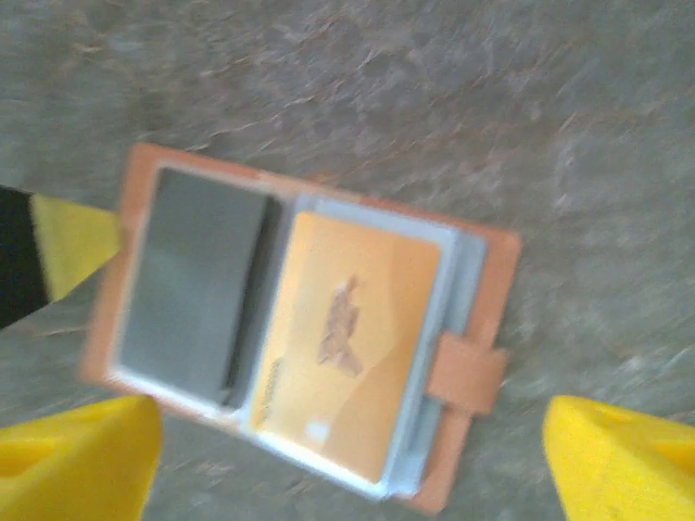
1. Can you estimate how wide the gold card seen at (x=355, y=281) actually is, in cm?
5.3 cm
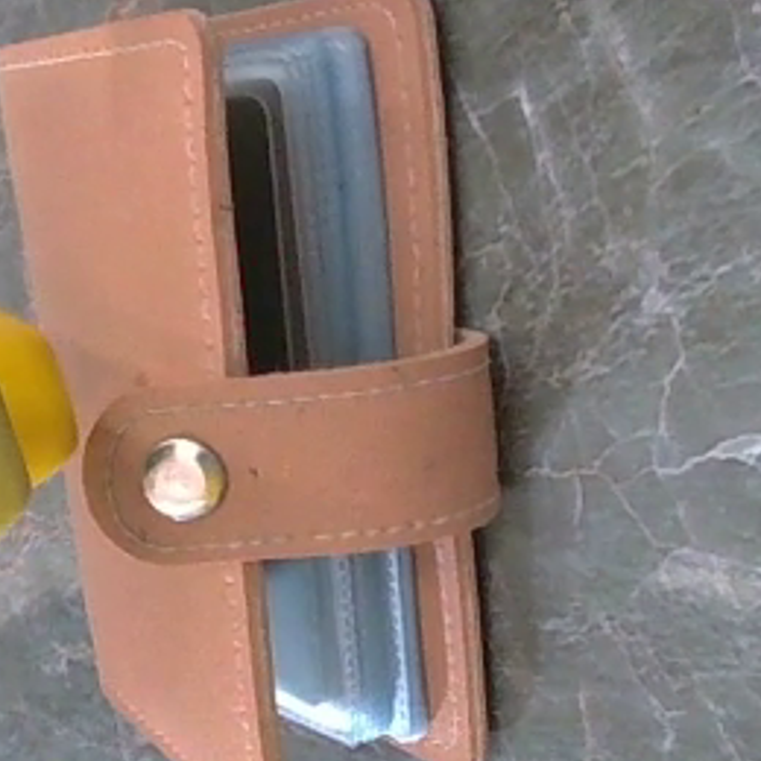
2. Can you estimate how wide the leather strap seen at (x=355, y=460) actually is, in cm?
2.1 cm
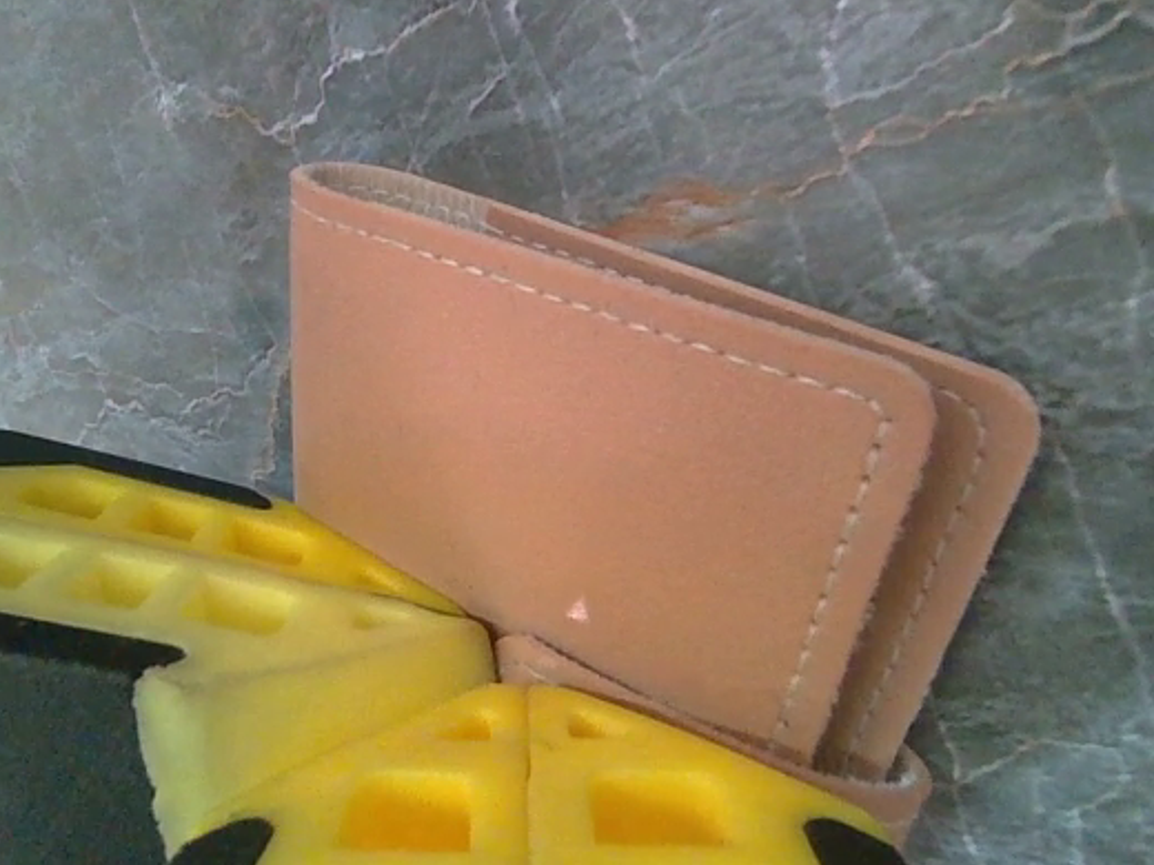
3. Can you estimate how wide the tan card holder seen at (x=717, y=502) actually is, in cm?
4.5 cm
